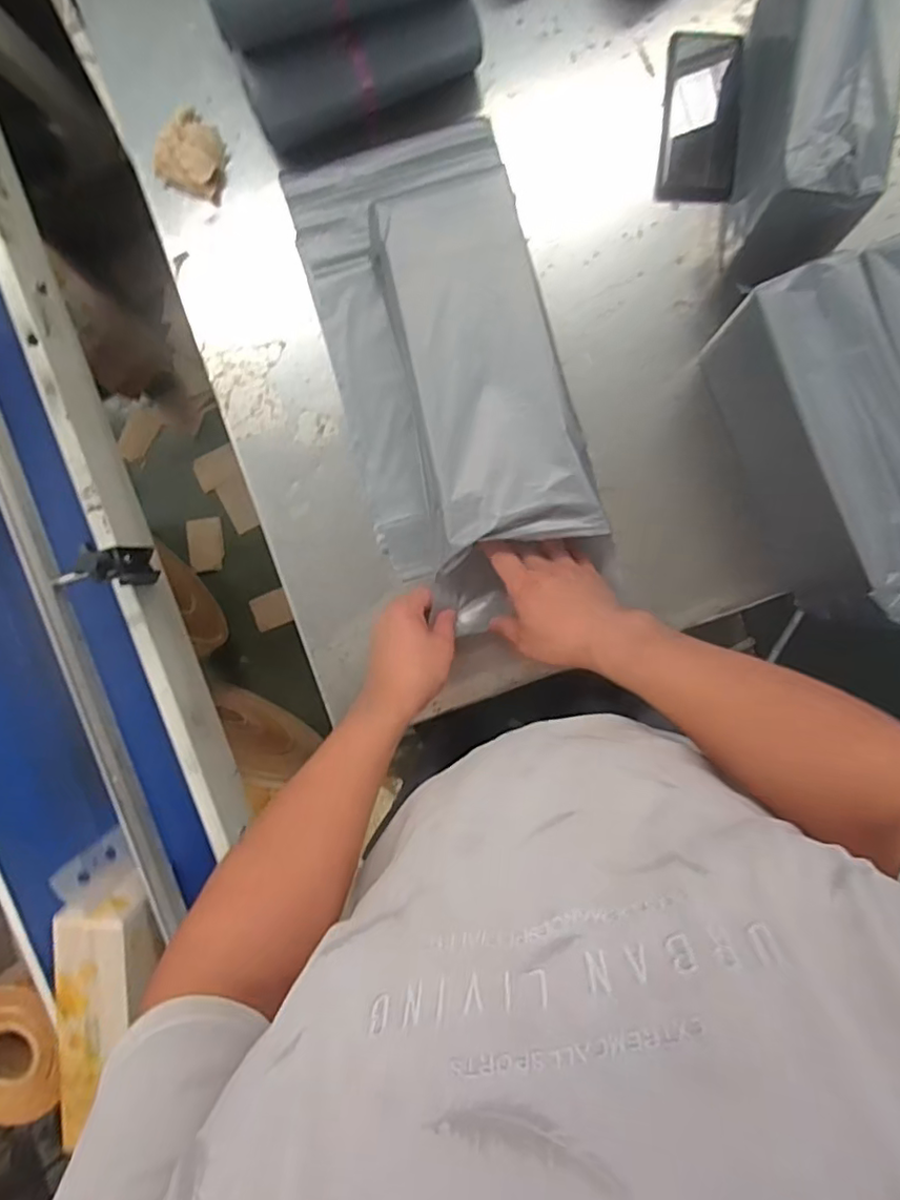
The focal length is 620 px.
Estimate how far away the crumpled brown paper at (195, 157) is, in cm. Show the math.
Edge pixels: (192, 108), (192, 199)
Actual span parallel to the image plane: about 9.7 cm
Apparent span = 199 - 108 = 91 px
Distance from the camera = focal length * actual span / apparent span = 620 * 9.7 / 91 = 66.1 cm
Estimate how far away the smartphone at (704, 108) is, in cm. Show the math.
Edge pixels: (708, 32), (692, 203)
Actual span parallel to the image plane: about 18.1 cm
Apparent span = sqrt((708 - 692)^2 + (203 - 32)^2) = 172 px
Distance from the camera = focal length * actual span / apparent span = 620 * 18.1 / 172 = 65.2 cm
